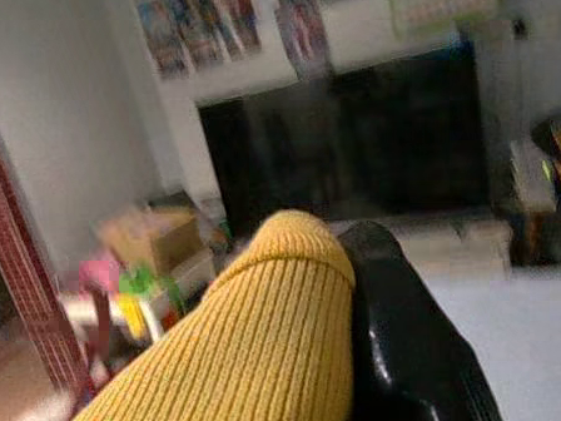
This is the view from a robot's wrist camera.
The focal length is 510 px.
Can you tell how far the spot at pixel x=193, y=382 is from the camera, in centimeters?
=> about 6.8 cm
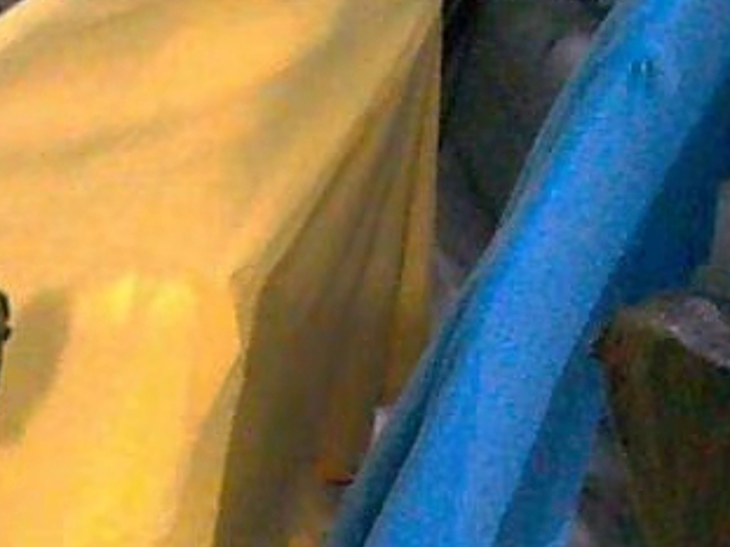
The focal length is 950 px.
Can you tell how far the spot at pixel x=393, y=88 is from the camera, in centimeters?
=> about 45.2 cm
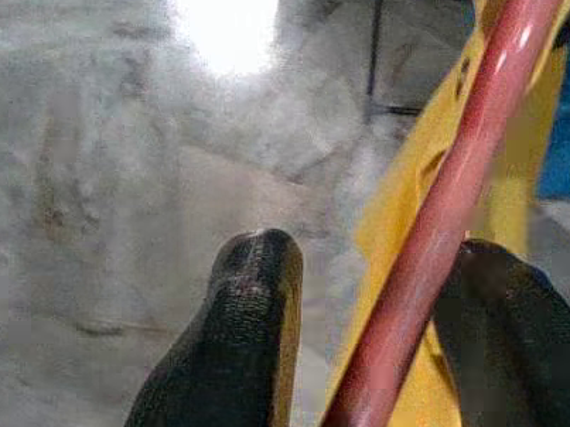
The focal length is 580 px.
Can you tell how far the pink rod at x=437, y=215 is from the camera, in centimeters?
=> about 8.3 cm
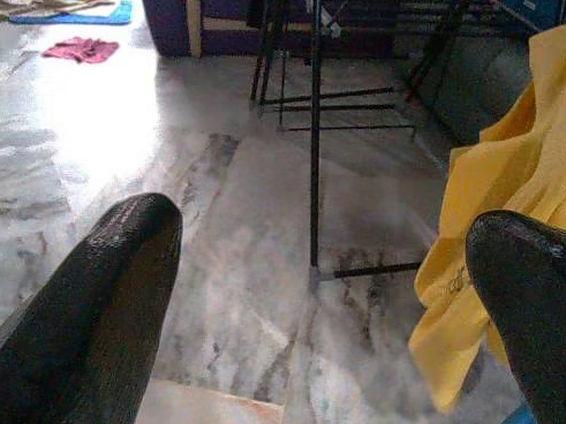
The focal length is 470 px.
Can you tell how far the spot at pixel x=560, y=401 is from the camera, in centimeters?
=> about 7.3 cm
